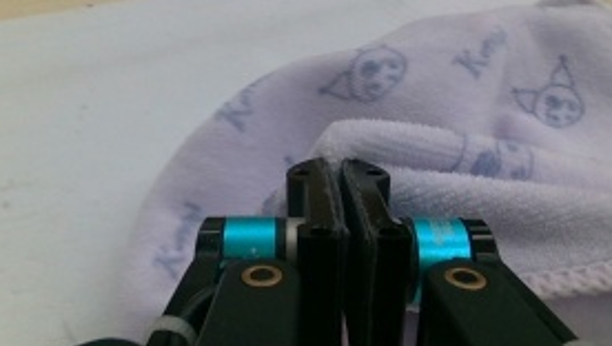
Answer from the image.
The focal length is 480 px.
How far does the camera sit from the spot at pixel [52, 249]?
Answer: 17.0 centimetres
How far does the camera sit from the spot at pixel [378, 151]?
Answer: 12.0 centimetres
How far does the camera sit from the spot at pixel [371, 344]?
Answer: 7.9 centimetres
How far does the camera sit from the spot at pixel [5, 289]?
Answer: 15.6 centimetres
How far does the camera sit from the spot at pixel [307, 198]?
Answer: 9.0 centimetres
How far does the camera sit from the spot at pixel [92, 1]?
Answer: 29.9 centimetres
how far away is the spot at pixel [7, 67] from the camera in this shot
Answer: 23.5 centimetres
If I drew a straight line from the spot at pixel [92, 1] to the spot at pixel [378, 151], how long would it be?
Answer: 25.7 centimetres
